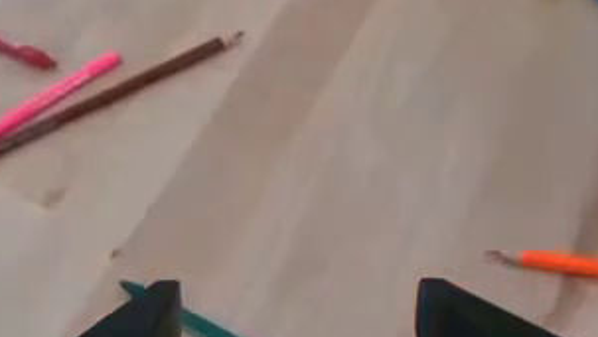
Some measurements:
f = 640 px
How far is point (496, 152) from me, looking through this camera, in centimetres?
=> The depth is 31.7 centimetres.
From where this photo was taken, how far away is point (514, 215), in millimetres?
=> That's 298 millimetres.
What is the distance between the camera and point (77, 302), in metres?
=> Looks like 0.291 metres.
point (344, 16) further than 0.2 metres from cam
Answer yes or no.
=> yes
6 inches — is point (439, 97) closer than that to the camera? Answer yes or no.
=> no
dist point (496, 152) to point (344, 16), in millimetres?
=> It's about 120 millimetres.
